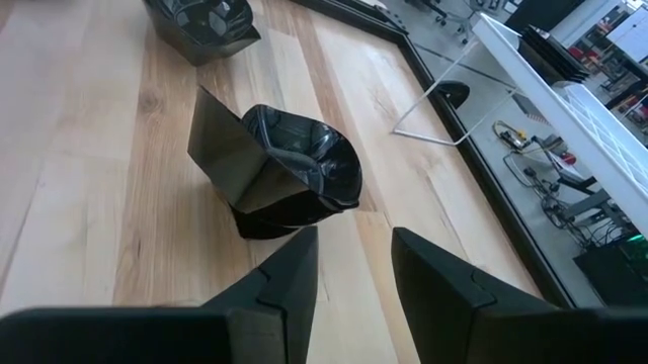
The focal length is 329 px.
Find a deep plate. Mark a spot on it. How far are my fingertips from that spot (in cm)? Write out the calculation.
Where the fingertips would meet: at (356, 238), depth ≈ 10.9 cm
Deep plate: at (279, 173), depth ≈ 16.2 cm
Forward = object depth − fingertip depth = 16.2 − 10.9 = 5.3 cm
Right of the fingertips ≈ -3.3 cm
Down from the fingertips ≈ -2.3 cm
Distance = √(forward² + right² + down²) = √(5.3² + (-3.3)² + (-2.3)²) = 6.7 cm
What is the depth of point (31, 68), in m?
0.23
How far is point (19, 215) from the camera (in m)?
0.17
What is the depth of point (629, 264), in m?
2.19
